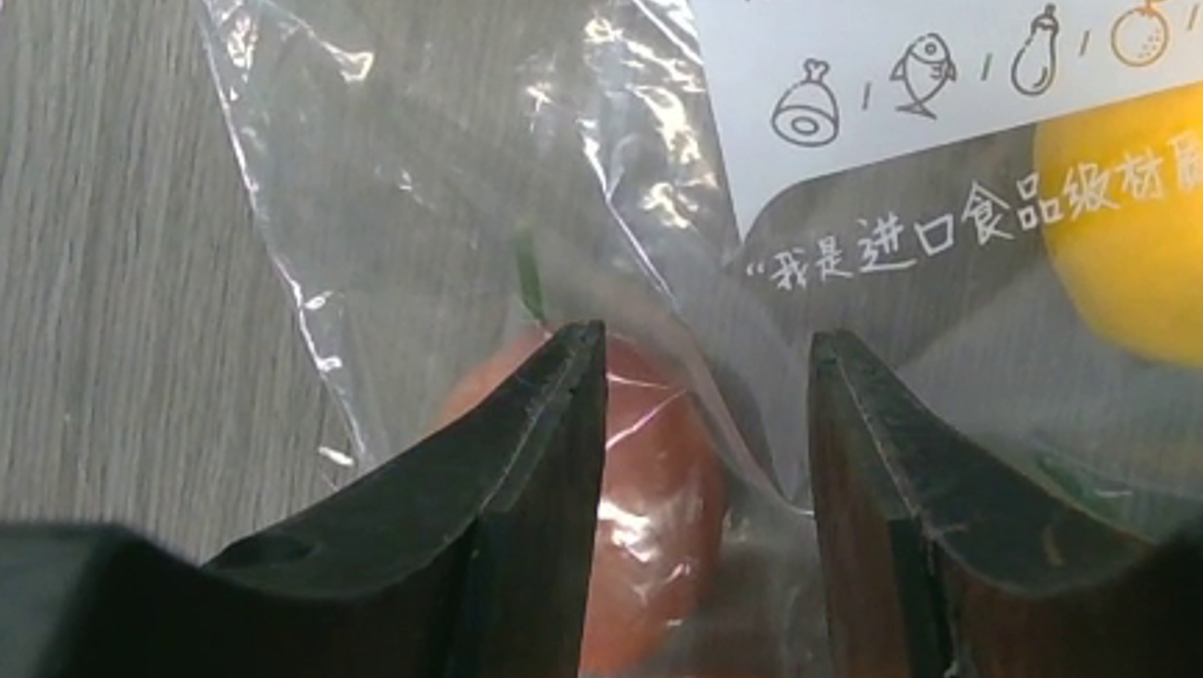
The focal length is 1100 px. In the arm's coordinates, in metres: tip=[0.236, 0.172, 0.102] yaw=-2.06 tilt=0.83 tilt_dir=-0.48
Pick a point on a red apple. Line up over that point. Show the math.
Red apple: pixel (662, 501)
Spot straight below the gripper: (713, 284)
Gap right in the picture ≈ -0.009 m
Gap up in the picture ≈ -0.038 m
Picture right, in the arm's axes = (cos(yaw), sin(yaw)) = (cos(-2.06), sin(-2.06)) = (-0.470, -0.883)
Picture up, in the arm's axes = (-sin(yaw), cos(yaw)) = (0.883, -0.470)
Move = gap right * picture right + gap up * picture up = -0.009 * (-0.470, -0.883) + (-0.038) * (0.883, -0.470) = (-0.029, 0.026) m
New position = tip + move = (0.236, 0.172) + (-0.029, 0.026) = (0.207, 0.198) m
Distance to move = sqrt((-0.029)^2 + 0.026^2) = 0.039 m
Lined up to begin with (within 0.02 m)? 0.039 >= 0.02, so no
